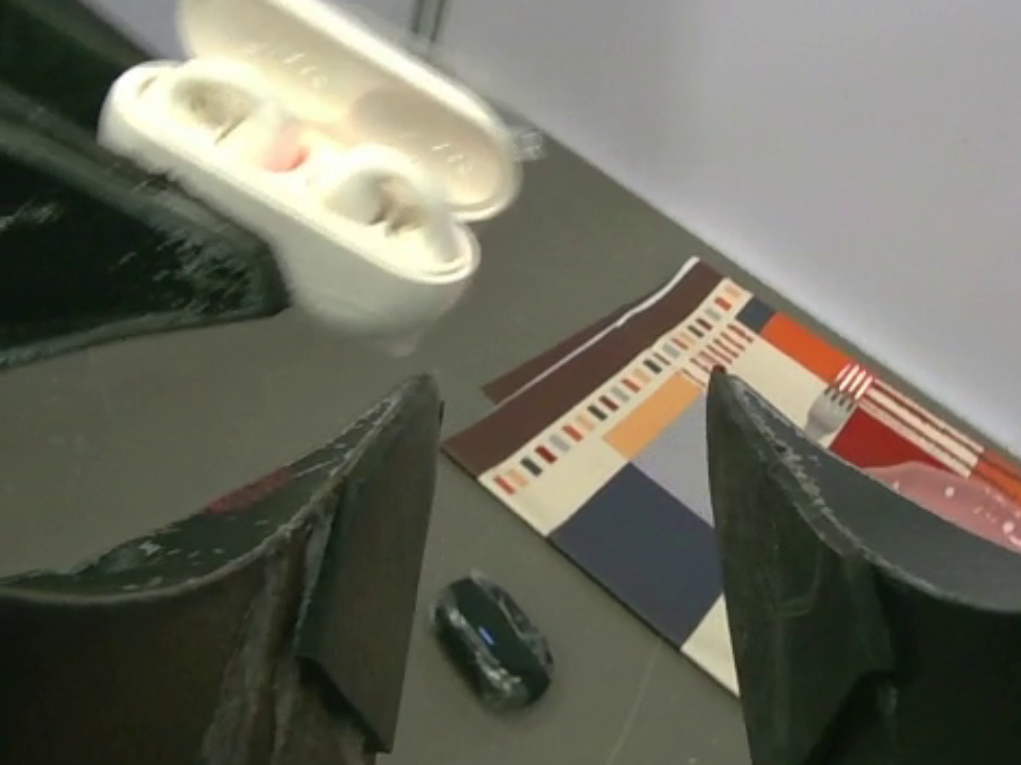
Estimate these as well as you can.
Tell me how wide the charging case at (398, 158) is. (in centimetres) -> Close to 3.9 cm.
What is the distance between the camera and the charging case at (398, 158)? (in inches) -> Close to 5.9 in.
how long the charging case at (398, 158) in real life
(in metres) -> It's about 0.066 m long.
